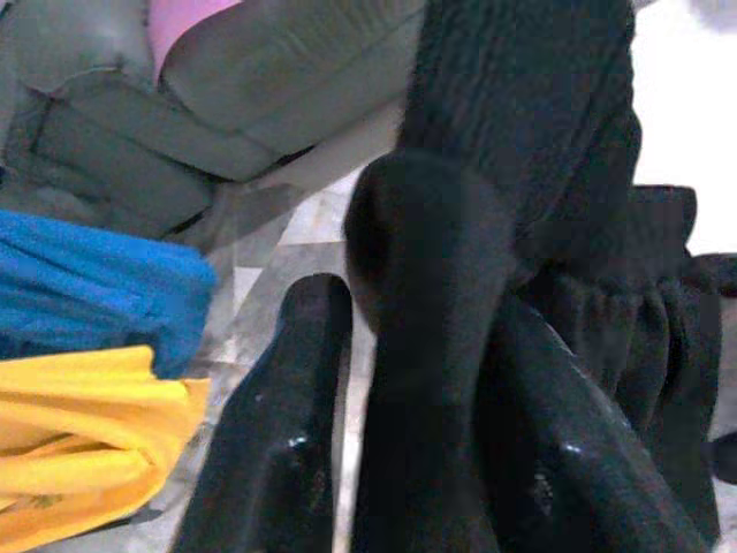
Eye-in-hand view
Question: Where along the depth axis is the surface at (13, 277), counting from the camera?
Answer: I'd estimate 673 mm.

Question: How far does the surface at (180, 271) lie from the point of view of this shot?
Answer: I'd say 845 mm.

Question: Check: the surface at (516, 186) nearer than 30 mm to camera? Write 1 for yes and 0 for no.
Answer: 0

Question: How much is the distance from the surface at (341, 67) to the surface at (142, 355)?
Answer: About 623 mm, straight-line.

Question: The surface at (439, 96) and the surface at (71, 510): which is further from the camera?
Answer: The more distant is the surface at (71, 510).

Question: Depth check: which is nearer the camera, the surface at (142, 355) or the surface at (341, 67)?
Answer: Closer: the surface at (142, 355)

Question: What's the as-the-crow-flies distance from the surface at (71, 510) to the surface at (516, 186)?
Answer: Best guess: 837 mm.

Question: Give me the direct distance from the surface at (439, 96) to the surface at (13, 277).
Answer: That's roughly 806 mm.

